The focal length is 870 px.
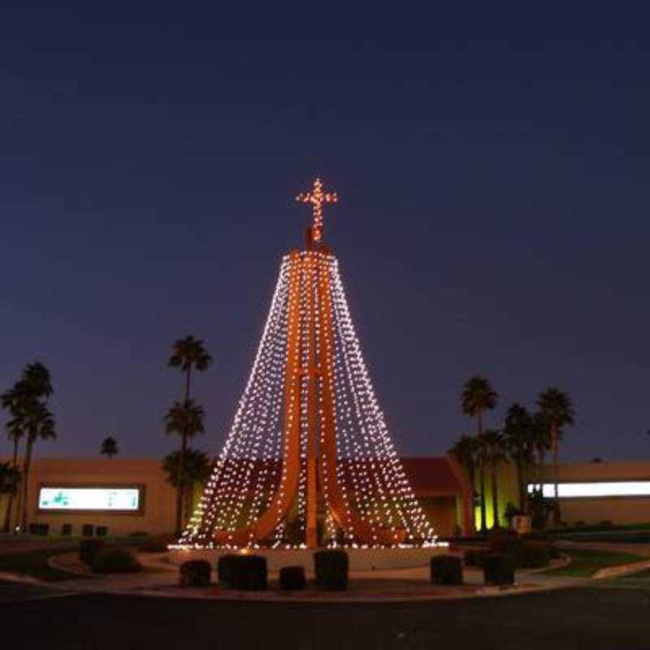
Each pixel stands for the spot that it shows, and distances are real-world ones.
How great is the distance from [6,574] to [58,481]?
42.7 m

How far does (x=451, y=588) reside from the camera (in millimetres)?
23156

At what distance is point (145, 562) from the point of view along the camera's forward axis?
1319 inches

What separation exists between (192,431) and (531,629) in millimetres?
53439

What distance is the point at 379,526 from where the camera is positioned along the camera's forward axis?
3431 centimetres

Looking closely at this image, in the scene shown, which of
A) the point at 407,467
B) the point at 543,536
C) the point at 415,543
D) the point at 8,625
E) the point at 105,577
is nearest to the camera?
the point at 8,625

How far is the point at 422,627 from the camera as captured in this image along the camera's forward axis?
15922mm

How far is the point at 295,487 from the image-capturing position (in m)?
32.2

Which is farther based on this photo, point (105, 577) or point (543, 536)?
point (543, 536)

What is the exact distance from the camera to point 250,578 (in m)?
22.8

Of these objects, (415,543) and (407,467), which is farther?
(407,467)

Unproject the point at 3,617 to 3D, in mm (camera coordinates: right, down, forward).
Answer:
(-6433, 5864, 17406)

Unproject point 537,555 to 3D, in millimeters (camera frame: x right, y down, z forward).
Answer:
(7850, 8511, 32125)

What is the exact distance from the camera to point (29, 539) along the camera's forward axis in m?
54.9

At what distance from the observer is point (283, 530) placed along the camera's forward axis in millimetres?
33031

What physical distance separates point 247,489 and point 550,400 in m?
44.9

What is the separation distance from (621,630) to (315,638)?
5485 millimetres

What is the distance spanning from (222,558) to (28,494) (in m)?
51.1

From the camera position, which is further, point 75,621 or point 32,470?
point 32,470

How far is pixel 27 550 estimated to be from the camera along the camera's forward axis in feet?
137

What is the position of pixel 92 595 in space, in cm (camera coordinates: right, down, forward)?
(-598, 694, 2234)

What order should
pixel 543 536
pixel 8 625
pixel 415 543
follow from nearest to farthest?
1. pixel 8 625
2. pixel 415 543
3. pixel 543 536

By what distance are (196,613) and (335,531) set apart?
47.9 feet
